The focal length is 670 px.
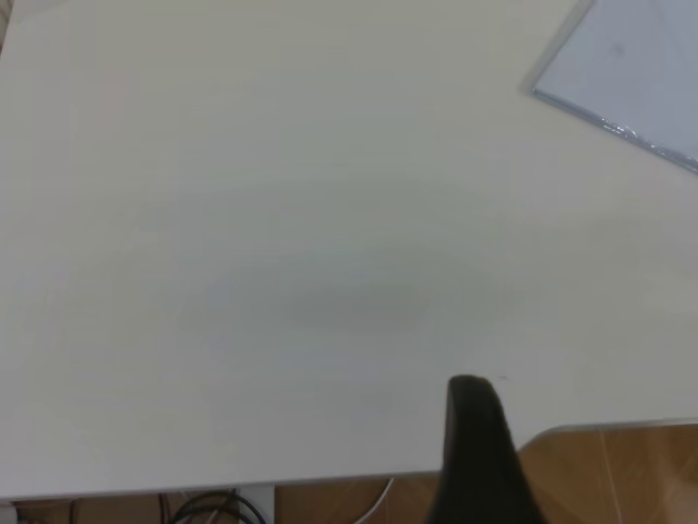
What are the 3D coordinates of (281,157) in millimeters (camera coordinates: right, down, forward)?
(-62, -93, 555)

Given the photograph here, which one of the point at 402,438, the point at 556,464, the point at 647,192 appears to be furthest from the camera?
the point at 556,464

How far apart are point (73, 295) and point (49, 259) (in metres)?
0.038

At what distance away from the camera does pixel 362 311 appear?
0.497 meters

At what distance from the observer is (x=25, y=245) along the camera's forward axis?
524 millimetres

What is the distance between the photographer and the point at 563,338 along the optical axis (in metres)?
0.486

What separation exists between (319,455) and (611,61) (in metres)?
0.417

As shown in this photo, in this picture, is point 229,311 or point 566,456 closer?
point 229,311

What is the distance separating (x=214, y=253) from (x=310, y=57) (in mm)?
206

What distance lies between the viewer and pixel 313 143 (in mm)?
560

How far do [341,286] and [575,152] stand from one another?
22.4cm

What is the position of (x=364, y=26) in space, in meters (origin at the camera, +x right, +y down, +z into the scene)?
(0.008, -0.221, 0.611)

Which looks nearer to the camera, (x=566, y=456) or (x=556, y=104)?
(x=556, y=104)

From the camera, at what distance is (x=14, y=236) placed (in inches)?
20.78

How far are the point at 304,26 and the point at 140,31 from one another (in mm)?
150

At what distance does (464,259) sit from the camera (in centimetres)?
51.3

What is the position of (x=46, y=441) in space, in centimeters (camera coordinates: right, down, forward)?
(-21.1, 11.7, 46.0)

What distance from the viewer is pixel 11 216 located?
21.08 inches

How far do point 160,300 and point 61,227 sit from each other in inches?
4.17

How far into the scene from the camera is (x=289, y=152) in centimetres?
55.6

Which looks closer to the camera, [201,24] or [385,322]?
[385,322]

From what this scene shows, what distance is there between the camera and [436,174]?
1.789 feet

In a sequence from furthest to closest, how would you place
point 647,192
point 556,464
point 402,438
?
point 556,464
point 647,192
point 402,438
